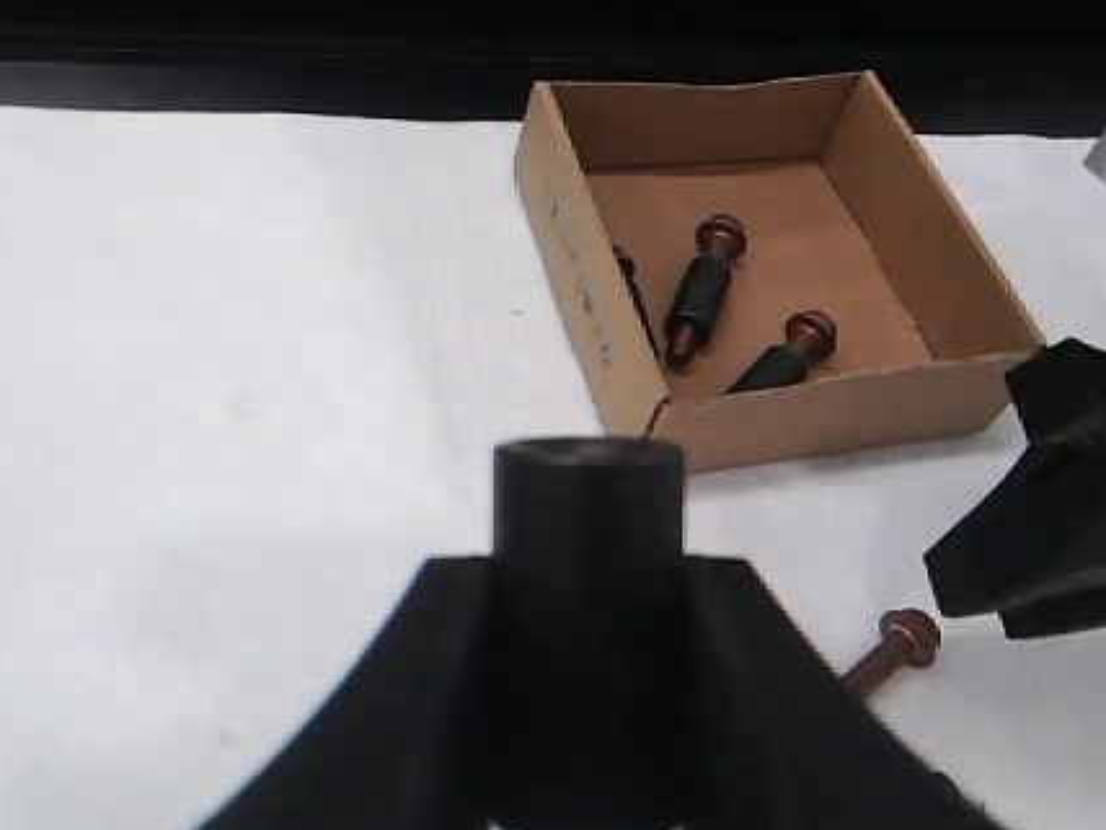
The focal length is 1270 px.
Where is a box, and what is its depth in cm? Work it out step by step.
Pixel: (843, 409)
Opposite edges: (551, 288), (976, 229)
Apparent size = √((976 - 551)² + (288 - 229)²) = 429 px
Actual size ≈ 15.7 cm
Distance from the camera = focal length × actual size / apparent size = 1270 × 15.7 / 429 = 46.5 cm
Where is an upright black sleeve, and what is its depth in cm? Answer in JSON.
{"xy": [585, 513], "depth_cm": 10.7}
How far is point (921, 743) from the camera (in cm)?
39.0
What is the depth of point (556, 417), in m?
0.44
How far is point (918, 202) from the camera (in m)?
0.49
